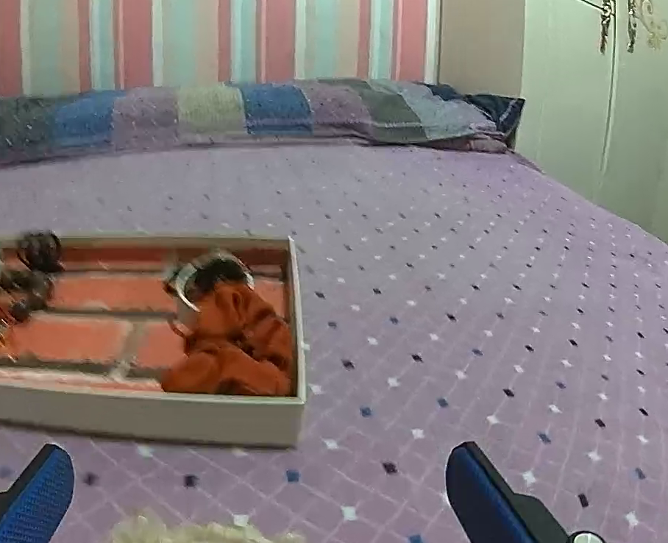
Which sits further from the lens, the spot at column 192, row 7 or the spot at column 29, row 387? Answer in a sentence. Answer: Between the spot at column 29, row 387 and the spot at column 192, row 7, the one lying at greater depth is the spot at column 192, row 7.
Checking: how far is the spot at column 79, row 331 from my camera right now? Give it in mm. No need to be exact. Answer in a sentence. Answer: Along the camera's viewing axis, the spot at column 79, row 331 is 317 millimeters out.
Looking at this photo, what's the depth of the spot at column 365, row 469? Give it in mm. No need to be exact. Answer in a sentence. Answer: From the viewpoint of this photo, the spot at column 365, row 469 is 230 millimeters away.
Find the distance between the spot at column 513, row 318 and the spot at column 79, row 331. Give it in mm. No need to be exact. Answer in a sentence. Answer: The estimated distance from the spot at column 79, row 331 to the spot at column 513, row 318 is 377 millimeters.
